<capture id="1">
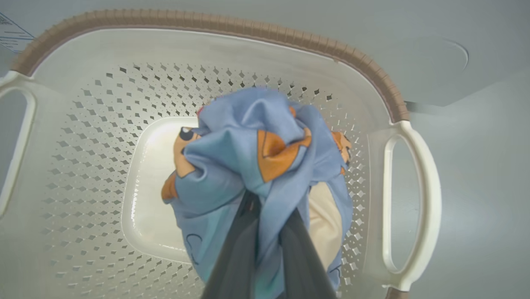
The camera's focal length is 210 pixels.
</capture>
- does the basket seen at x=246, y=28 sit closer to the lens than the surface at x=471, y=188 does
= yes
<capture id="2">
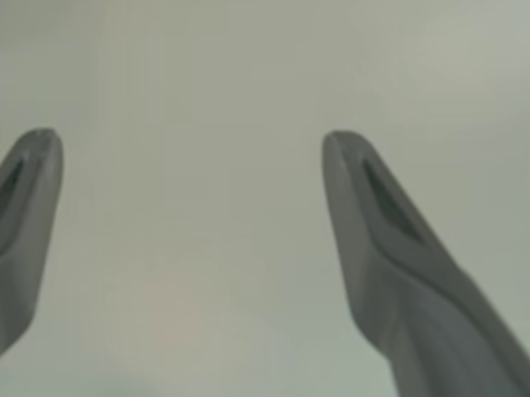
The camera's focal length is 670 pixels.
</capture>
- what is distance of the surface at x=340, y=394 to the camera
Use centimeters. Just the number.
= 34.6
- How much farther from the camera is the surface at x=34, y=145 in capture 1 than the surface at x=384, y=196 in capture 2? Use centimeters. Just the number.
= 5.8
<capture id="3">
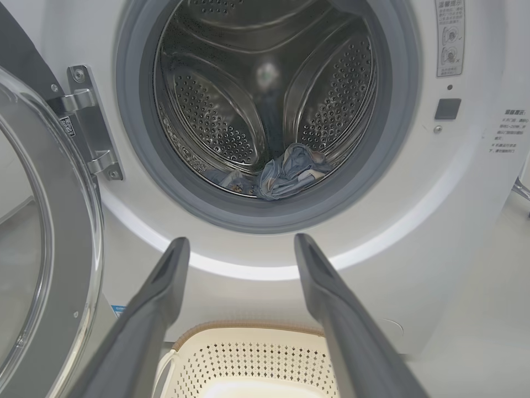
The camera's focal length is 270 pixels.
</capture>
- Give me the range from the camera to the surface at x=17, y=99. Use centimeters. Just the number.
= 15.3
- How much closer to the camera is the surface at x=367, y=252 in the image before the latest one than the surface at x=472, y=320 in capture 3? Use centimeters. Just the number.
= 56.8
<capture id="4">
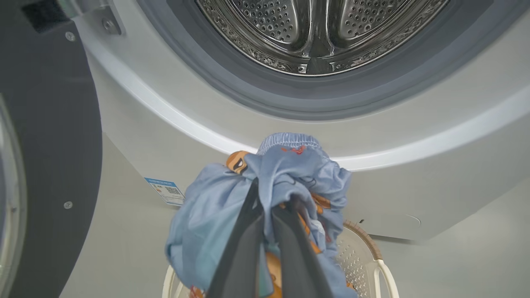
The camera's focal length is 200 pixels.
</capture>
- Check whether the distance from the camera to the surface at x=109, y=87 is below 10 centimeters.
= no
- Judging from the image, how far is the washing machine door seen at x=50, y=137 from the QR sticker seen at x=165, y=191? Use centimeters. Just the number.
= 28.8
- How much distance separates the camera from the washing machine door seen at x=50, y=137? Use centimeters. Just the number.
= 16.3
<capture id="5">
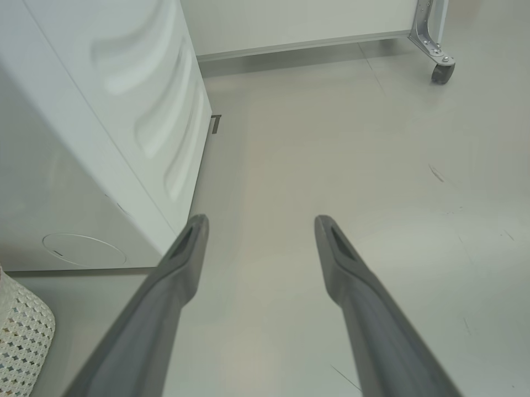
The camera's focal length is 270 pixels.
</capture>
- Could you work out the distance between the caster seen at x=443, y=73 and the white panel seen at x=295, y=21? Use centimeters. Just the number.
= 44.9
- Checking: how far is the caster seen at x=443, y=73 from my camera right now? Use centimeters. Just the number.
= 76.4
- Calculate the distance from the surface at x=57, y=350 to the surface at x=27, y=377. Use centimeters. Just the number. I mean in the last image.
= 5.5
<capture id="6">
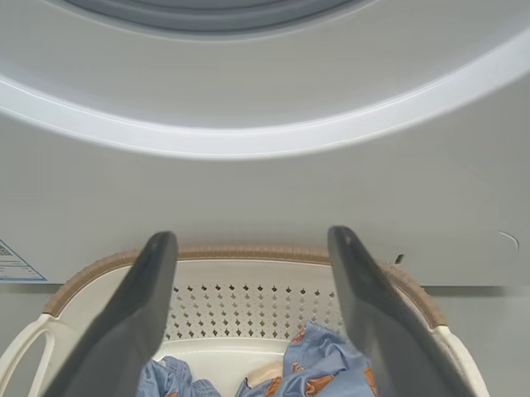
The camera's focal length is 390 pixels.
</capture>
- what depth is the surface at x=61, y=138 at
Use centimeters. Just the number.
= 24.5
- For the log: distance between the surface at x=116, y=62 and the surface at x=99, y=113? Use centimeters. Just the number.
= 3.9
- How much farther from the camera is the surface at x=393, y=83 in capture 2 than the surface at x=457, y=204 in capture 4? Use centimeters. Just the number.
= 11.8
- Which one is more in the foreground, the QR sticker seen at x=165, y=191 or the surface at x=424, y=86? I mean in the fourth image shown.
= surface at x=424, y=86
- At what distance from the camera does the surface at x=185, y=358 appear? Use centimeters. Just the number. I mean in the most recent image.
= 39.1
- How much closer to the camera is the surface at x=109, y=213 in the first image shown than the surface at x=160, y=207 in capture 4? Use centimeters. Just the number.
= 27.1
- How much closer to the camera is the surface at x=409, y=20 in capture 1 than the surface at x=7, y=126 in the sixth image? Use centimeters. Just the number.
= 4.4
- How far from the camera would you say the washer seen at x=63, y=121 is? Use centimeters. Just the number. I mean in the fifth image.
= 23.3
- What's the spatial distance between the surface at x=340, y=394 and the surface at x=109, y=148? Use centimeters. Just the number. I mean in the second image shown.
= 19.4
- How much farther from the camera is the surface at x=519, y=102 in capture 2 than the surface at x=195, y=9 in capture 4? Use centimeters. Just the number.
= 16.9
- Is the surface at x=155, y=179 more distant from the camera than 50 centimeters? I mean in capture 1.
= no
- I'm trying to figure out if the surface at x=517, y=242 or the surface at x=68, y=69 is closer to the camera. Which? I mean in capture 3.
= surface at x=68, y=69
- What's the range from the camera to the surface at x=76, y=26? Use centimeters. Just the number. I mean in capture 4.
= 16.8
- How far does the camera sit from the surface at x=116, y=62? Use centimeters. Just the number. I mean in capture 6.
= 22.8
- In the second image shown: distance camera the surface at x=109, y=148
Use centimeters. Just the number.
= 40.4
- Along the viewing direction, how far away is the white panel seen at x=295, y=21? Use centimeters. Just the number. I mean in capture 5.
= 86.8
